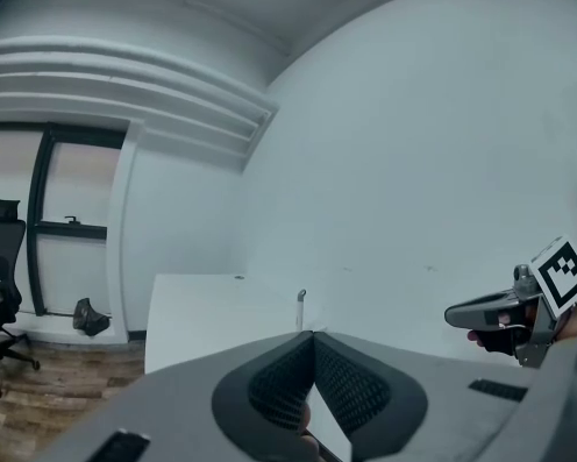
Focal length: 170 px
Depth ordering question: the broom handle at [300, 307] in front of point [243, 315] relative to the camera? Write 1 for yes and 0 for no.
1
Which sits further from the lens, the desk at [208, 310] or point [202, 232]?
Probably point [202, 232].
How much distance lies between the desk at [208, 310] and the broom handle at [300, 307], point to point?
Roughly 39.1 cm in a straight line.
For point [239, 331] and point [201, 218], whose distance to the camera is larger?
The more distant is point [201, 218].
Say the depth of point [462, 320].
Its depth is about 13.8 cm.
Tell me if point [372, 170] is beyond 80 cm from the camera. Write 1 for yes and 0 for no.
0
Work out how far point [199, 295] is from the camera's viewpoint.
Roughly 79.7 cm.
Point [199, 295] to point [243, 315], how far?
Approximately 28.9 cm.
